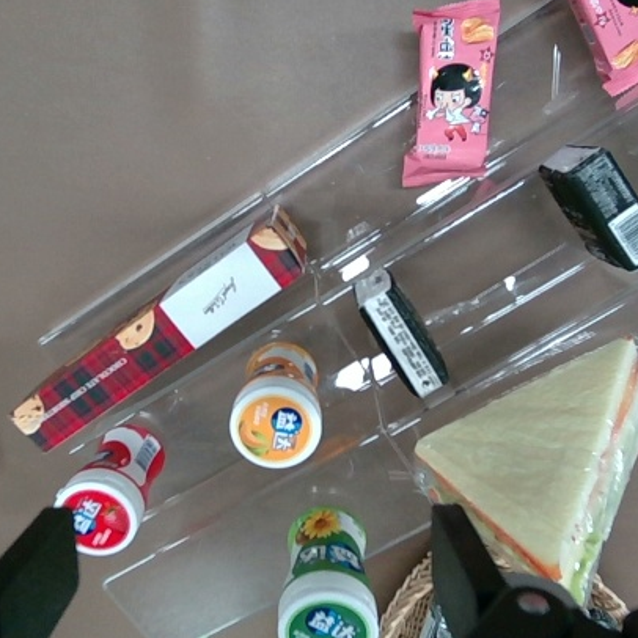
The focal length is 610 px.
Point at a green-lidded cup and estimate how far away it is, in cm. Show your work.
Location: (326, 607)
Endpoints: (283, 590), (371, 590)
Apparent span = 371 - 283 = 88 px
True span ≈ 4.9 cm
Depth = focal length · true span / apparent span = 610 · 4.9 / 88 = 34.0 cm
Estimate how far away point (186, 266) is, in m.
0.514
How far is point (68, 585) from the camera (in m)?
0.131
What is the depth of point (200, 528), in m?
0.412
